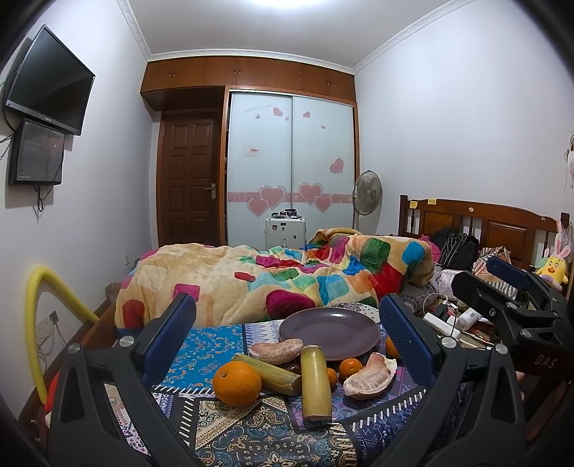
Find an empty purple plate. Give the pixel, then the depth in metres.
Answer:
[328, 332], 0.409 metres

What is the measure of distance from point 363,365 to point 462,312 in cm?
76.9

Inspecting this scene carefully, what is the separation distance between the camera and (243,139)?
2135 millimetres

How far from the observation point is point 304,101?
7.186ft

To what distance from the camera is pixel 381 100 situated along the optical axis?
73.07 inches

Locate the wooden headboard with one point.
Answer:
(484, 226)

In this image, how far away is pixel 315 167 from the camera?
2343 millimetres

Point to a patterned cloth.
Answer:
(251,431)

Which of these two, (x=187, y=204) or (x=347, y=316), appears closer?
(x=347, y=316)

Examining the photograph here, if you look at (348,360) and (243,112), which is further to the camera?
(243,112)

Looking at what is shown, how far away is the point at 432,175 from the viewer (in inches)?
55.35

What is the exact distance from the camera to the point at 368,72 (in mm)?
1956

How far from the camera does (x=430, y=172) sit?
142.8 cm

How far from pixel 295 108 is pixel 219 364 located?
246.4cm

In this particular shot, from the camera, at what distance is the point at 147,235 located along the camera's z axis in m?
2.388

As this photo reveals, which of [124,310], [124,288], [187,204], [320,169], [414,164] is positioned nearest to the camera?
[124,310]

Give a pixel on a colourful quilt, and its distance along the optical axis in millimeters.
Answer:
[287, 277], 853 millimeters

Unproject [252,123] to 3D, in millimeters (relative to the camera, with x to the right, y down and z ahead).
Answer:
(-371, -1142, 2126)

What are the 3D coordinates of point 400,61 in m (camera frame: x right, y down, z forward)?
(1.090, -1.638, 1.432)

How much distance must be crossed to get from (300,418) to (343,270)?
82.4 cm

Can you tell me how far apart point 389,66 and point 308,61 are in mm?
987

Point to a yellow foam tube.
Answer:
(32,323)
